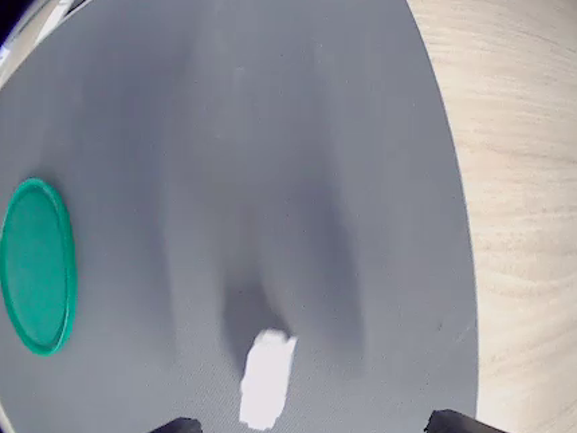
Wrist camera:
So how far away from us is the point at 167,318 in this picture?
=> about 12.1 cm
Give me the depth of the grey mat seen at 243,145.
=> about 12.6 cm
